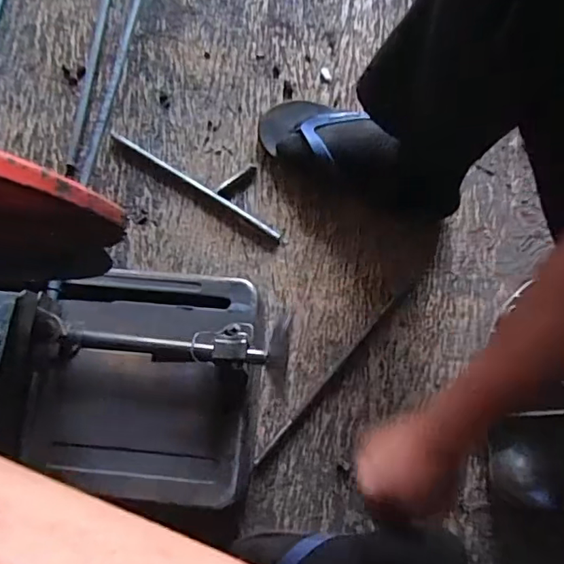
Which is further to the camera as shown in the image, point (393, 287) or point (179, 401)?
point (393, 287)

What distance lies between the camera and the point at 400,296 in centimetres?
66.8

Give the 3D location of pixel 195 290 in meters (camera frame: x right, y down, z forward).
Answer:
(-0.100, 0.010, 0.608)

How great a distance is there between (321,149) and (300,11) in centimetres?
25.0

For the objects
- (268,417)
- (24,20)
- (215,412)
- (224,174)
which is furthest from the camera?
(24,20)

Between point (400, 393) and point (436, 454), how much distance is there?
236 millimetres

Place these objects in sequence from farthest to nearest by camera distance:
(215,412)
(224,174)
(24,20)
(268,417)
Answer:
(24,20)
(224,174)
(268,417)
(215,412)

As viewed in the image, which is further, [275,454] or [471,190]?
[471,190]

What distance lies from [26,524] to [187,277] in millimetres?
496

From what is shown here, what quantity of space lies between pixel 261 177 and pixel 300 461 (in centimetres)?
36.7

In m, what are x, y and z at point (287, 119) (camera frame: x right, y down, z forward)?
(0.007, -0.217, 0.698)

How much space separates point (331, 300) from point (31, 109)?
0.50m

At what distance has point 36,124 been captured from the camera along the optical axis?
29.00 inches

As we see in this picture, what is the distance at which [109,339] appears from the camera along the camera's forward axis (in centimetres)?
56.4

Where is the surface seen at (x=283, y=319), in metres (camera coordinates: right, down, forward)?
(0.001, 0.039, 0.545)

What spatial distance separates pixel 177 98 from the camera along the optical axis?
73.9 cm

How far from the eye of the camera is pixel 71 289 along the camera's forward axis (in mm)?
608

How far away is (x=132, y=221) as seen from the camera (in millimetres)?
699

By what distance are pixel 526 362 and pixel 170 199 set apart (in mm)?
494

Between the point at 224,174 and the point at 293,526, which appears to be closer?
the point at 293,526

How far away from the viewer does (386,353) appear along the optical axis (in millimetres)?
653

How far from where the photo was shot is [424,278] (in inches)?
26.46

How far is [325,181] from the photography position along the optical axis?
67.0cm
